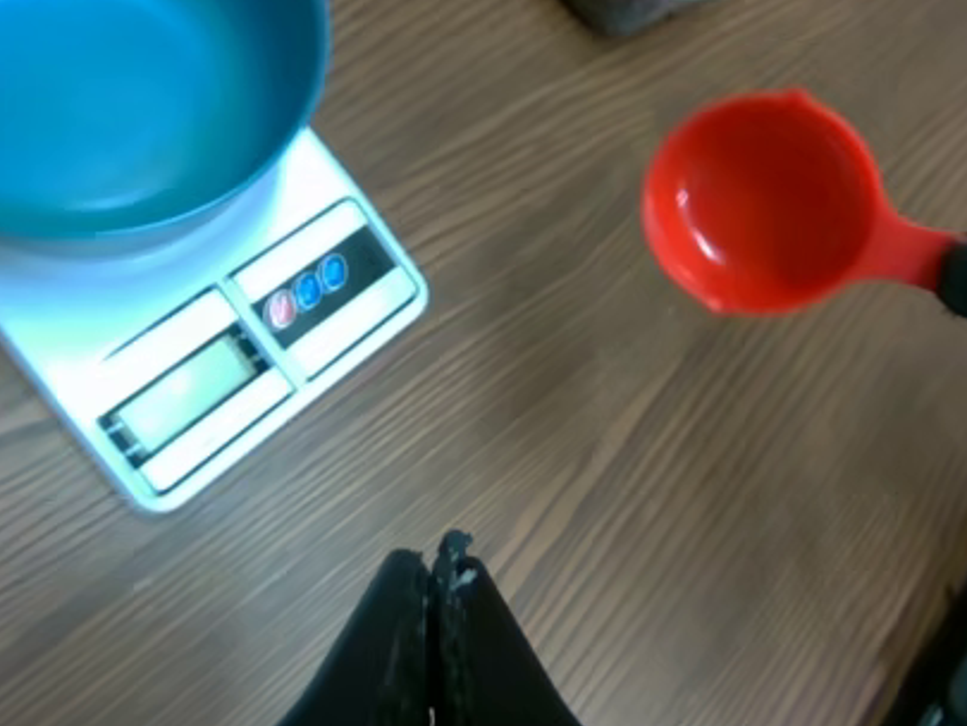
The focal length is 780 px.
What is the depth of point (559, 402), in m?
0.38
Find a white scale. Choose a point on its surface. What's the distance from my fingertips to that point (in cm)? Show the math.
Where the fingertips would meet: pixel (434, 588), depth ≈ 9.5 cm
White scale: pixel (182, 337), depth ≈ 30.6 cm
Ahead = object depth − fingertip depth = 30.6 − 9.5 = 21.1 cm
Right of the fingertips ≈ -10.1 cm
Down from the fingertips ≈ -2.4 cm
Distance = √(ahead² + right² + down²) = √(21.1² + (-10.1)² + (-2.4)²) = 23.5 cm
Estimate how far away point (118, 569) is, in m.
0.29
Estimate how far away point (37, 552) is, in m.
0.28
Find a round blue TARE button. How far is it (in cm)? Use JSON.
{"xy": [309, 290], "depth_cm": 33.2}
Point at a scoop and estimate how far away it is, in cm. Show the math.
Location: (770, 218)
Opposite edges: (779, 91), (810, 302)
Size in pixels = √((810 − 779)² + (302 − 91)²) = 213 px
Physical size ≈ 6.1 cm
Depth = focal length × physical size / size in pixels = 780 × 6.1 / 213 = 22.3 cm
